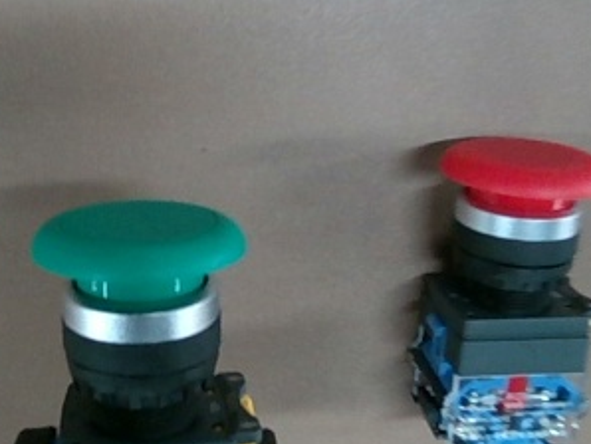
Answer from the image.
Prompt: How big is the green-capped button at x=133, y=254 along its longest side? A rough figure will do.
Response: approx. 37 mm

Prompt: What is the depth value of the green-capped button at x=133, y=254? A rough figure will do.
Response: approx. 131 mm

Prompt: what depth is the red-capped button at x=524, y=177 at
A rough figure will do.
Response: approx. 171 mm

